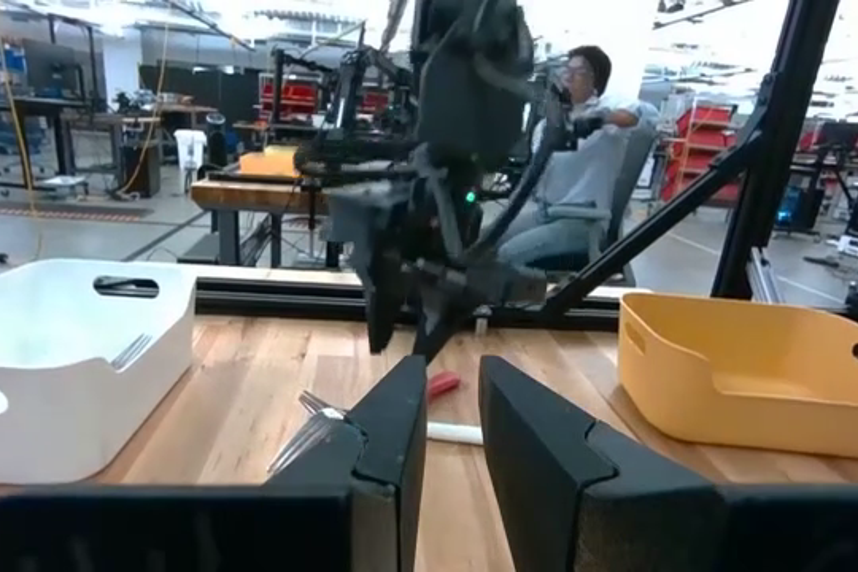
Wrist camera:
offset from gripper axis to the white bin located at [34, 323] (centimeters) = left: 32.3; down: 11.5
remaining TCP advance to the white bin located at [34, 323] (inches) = 11.4
